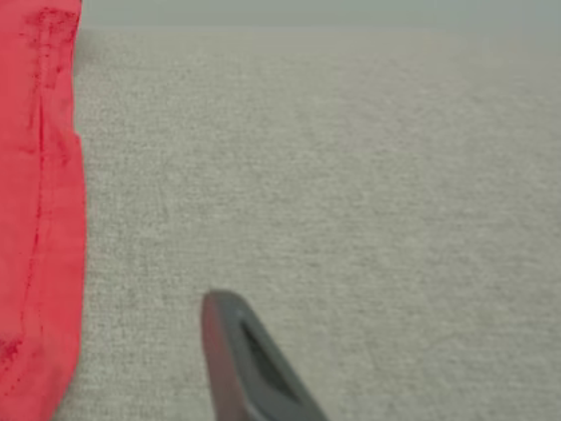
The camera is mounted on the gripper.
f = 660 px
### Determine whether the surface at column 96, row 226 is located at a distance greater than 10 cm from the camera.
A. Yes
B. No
A. Yes

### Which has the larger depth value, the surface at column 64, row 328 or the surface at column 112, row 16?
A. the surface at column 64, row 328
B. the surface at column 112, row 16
B. the surface at column 112, row 16

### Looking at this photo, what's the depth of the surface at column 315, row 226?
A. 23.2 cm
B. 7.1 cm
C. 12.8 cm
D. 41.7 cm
A. 23.2 cm

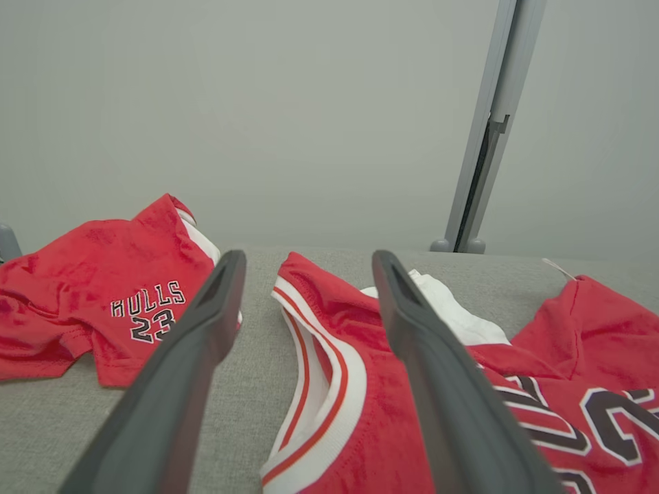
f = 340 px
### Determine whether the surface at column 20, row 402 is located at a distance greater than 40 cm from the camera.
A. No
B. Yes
A. No

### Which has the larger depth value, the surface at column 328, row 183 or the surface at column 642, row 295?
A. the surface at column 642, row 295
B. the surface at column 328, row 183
B. the surface at column 328, row 183

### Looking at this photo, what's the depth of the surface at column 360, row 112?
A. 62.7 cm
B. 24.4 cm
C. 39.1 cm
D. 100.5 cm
A. 62.7 cm

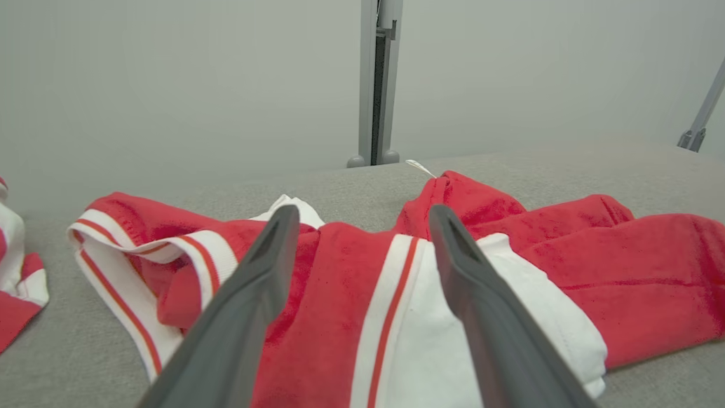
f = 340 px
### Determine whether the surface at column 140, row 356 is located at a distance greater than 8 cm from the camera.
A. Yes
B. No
A. Yes

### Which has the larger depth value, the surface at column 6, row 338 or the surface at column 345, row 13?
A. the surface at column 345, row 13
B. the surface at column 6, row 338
A. the surface at column 345, row 13

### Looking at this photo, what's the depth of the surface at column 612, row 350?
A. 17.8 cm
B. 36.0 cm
A. 17.8 cm

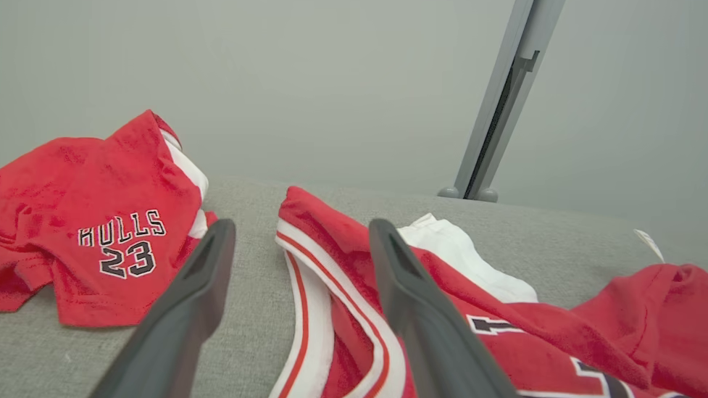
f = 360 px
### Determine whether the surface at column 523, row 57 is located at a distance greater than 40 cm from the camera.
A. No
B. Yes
B. Yes

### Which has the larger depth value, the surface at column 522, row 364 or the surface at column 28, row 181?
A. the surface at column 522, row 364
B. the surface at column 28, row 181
B. the surface at column 28, row 181

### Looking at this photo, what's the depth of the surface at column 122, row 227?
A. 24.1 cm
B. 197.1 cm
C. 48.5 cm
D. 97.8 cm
A. 24.1 cm

